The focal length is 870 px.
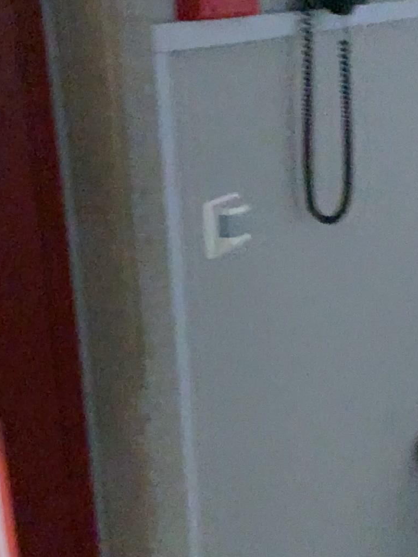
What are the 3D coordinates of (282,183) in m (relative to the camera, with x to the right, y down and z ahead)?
(0.12, -0.15, 1.40)

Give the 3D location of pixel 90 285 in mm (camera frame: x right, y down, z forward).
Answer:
(-143, 8, 1068)

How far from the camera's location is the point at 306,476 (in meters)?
1.62

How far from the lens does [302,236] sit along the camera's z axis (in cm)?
148

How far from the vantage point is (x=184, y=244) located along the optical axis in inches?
46.9

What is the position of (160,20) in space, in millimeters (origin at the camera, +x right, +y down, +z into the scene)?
(-59, -312, 1044)

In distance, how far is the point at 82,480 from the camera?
1.15 metres

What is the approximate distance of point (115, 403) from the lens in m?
1.10

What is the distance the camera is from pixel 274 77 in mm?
1324

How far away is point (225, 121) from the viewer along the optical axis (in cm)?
123

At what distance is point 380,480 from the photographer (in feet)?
6.31

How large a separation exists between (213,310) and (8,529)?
40 centimetres

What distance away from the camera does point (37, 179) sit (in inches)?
39.2
